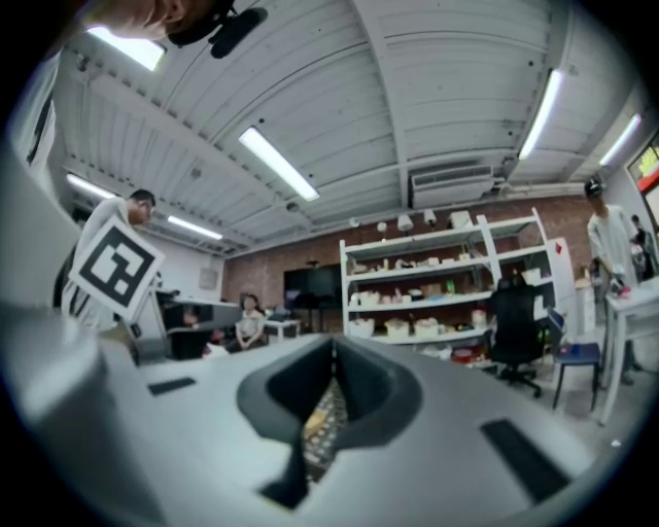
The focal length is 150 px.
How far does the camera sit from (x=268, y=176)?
2.04 meters

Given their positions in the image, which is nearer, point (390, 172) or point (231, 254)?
point (390, 172)

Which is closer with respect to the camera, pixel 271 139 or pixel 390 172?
pixel 271 139

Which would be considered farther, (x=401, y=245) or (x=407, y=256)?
(x=407, y=256)

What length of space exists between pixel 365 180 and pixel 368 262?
1369 millimetres

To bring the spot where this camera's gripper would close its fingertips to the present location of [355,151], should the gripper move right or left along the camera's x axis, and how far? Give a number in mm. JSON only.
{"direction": "right", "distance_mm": 277}

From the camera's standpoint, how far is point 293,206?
219.4cm

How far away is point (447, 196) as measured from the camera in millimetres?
2012

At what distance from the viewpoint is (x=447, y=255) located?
212.1 centimetres

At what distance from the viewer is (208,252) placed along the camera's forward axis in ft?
14.30

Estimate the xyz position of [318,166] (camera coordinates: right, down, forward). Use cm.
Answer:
(-21.6, -126.3, 193.2)

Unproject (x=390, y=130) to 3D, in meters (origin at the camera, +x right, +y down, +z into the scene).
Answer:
(0.640, -1.457, 1.401)

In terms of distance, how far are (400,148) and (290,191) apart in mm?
1778

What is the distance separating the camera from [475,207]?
6.733 feet

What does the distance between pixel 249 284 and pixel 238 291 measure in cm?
56.8

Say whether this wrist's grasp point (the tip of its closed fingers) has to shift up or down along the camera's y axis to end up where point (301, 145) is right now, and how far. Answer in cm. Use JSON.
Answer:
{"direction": "up", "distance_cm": 140.9}

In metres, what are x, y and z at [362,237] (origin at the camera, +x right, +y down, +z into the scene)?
(0.538, -0.393, 2.858)

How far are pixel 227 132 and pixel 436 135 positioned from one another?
2465 mm

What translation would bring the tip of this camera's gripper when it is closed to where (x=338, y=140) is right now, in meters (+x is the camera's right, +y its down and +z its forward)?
(0.052, -1.440, 1.454)

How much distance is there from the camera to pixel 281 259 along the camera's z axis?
356.3cm

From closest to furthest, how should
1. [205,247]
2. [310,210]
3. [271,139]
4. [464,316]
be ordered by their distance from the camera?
1. [271,139]
2. [464,316]
3. [310,210]
4. [205,247]

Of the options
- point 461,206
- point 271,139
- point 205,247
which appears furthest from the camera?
point 205,247

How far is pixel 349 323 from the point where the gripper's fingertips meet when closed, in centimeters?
198.1

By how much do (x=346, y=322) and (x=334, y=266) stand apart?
886 mm

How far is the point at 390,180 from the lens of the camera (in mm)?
2243

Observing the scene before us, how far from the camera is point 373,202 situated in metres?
2.79

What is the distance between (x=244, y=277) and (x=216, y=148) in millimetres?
3420
